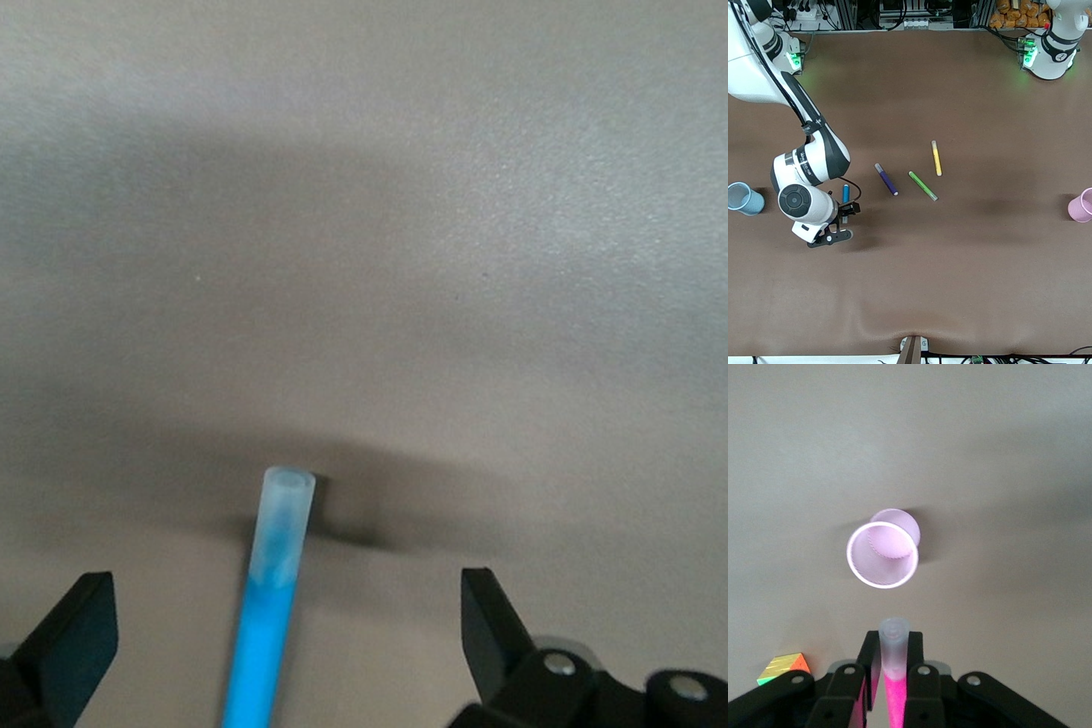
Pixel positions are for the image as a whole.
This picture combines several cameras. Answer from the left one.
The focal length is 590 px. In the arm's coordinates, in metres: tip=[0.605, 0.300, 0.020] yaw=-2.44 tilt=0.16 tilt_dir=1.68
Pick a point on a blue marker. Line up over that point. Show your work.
Blue marker: pixel (265, 599)
Where the gripper would land: (296, 550)
Offset right in the picture ≈ -0.010 m
Offset up in the picture ≈ -0.016 m
Picture right, in the arm's axes = (cos(yaw), sin(yaw)) = (cos(-2.44), sin(-2.44)) = (-0.764, -0.645)
Picture up, in the arm's axes = (-sin(yaw), cos(yaw)) = (0.645, -0.764)
Move = offset right * picture right + offset up * picture up = -0.010 * (-0.764, -0.645) + (-0.016) * (0.645, -0.764) = (-0.003, 0.019) m
Target = tip + move = (0.605, 0.300) + (-0.003, 0.019) = (0.602, 0.319) m
Distance to move = sqrt((-0.003)^2 + 0.019^2) = 0.019 m
Lined up to begin with (within 0.02 m)? 0.019 < 0.02, so yes
